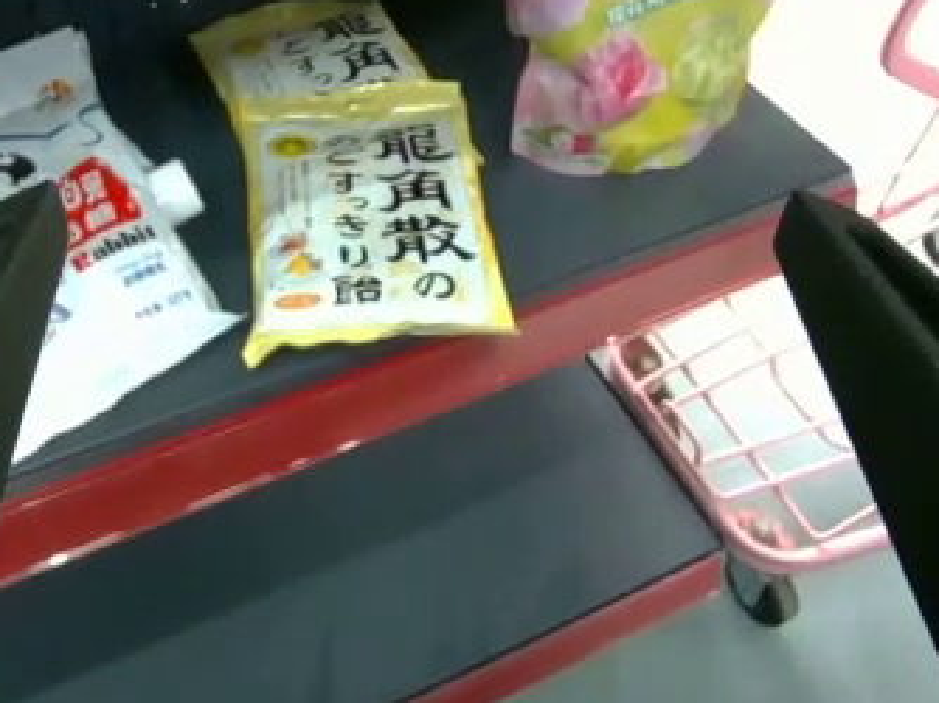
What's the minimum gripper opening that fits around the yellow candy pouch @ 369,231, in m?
0.122 m
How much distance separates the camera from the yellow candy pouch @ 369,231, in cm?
47.6 cm
